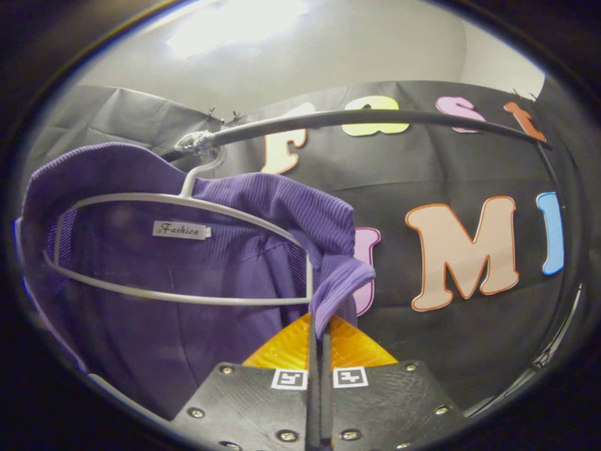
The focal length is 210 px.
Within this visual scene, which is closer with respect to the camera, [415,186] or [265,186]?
[265,186]

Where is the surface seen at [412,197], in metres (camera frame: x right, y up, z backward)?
(0.292, 0.085, -0.458)

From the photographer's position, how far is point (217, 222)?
0.583ft

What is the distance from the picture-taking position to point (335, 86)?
2.420 ft

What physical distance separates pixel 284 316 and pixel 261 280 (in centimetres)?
4.6

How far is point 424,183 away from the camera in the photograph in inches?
17.83

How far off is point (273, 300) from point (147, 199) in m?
0.154

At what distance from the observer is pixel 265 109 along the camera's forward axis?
87.1 centimetres

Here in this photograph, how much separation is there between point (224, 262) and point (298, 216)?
8.6 cm

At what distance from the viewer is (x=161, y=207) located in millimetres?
147

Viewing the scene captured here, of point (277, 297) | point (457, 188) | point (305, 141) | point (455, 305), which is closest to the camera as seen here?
point (277, 297)

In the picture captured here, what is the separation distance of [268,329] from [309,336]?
83 mm

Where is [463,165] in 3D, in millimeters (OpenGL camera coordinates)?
(469, 205, -413)

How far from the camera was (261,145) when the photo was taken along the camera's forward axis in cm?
75.0

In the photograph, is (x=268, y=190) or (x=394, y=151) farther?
(x=394, y=151)

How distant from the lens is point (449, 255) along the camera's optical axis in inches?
15.01

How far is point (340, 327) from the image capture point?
0.108 meters

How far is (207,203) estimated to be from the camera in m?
0.163

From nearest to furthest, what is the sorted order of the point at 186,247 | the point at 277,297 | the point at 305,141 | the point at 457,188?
the point at 186,247 < the point at 277,297 < the point at 457,188 < the point at 305,141

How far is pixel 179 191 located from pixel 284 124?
0.399 ft

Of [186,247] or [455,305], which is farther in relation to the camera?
[455,305]

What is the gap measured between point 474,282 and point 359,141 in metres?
0.585

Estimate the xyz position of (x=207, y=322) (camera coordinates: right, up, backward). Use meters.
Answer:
(-0.086, -0.097, -0.145)
